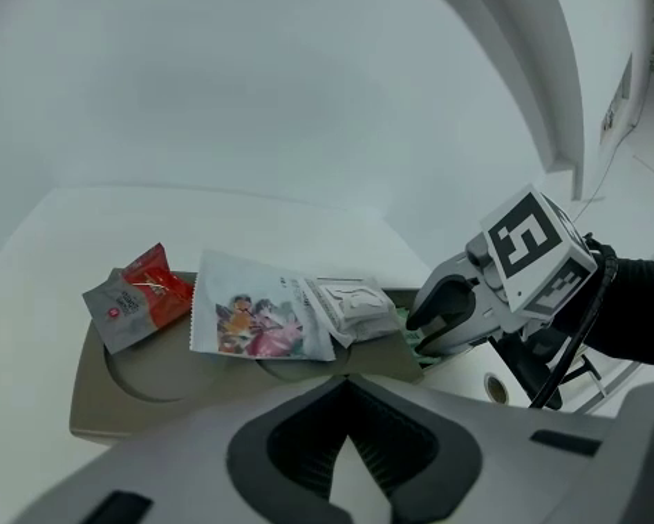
What's the camera depth reading for pixel (x=252, y=143)? Roughly is fine.
Approx. 14 inches
What's the camera depth reading for the picture-printed packet at pixel (x=253, y=324)? Roughly is fine.
Approx. 5 inches
What's the camera depth reading for pixel (x=468, y=339)? Roughly is fine.
Approx. 7 inches
What's the camera depth reading for pixel (x=479, y=320)? Roughly is fine.
Approx. 6 inches
